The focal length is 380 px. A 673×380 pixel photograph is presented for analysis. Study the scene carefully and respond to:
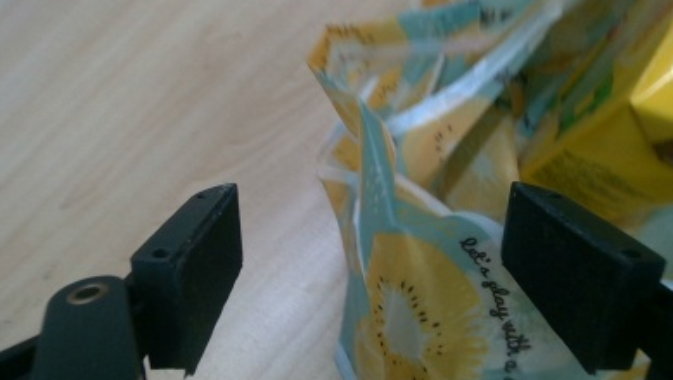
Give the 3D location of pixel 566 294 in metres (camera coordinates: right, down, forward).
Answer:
(0.045, 0.020, 0.074)

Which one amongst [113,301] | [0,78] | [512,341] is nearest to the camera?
[113,301]

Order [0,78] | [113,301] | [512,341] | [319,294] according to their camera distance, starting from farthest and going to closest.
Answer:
[0,78] → [319,294] → [512,341] → [113,301]

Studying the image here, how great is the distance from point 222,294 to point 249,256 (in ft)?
0.410

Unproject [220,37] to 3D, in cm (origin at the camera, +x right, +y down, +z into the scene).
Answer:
(-7.7, -10.1, 24.5)

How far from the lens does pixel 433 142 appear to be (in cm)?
13.3

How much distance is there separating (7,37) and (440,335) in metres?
0.358

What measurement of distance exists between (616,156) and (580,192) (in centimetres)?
1.5

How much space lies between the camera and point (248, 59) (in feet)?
0.780

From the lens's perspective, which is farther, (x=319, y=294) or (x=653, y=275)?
(x=319, y=294)

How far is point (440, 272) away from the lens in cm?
10.4

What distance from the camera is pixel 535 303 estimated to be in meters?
0.082

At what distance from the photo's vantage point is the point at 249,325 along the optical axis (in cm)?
20.4

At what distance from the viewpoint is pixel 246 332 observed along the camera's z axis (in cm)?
20.3

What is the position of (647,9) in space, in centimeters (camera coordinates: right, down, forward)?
(9.0, -5.3, 10.9)

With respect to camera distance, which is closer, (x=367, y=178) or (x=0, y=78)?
(x=367, y=178)

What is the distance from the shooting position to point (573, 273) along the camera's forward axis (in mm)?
72

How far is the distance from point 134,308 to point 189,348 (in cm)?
1.3

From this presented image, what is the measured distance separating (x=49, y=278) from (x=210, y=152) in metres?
0.127

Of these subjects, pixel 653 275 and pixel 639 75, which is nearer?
pixel 653 275

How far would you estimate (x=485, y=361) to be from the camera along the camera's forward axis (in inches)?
4.13

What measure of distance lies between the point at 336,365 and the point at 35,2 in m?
0.335

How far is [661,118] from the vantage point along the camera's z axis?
0.304ft
